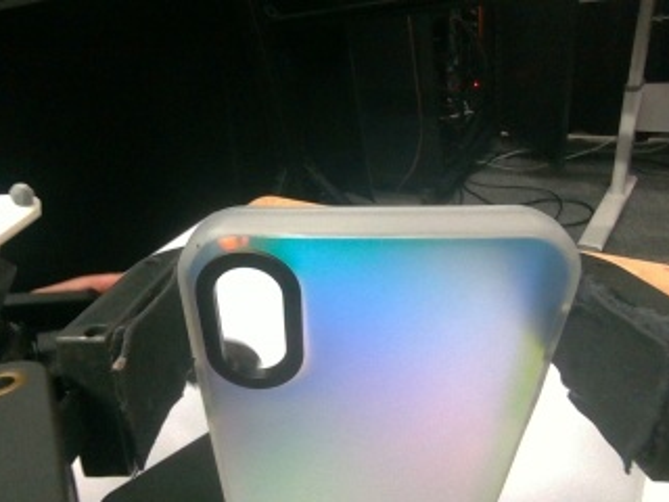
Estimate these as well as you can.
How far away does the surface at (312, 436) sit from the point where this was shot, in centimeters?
About 8.9 cm.

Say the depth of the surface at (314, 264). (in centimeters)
About 7.1 cm.

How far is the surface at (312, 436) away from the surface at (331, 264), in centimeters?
About 3.9 cm.

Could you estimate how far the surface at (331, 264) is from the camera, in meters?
About 0.071 m.

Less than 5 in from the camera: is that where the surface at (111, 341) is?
Yes.

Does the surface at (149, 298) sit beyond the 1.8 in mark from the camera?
Yes.

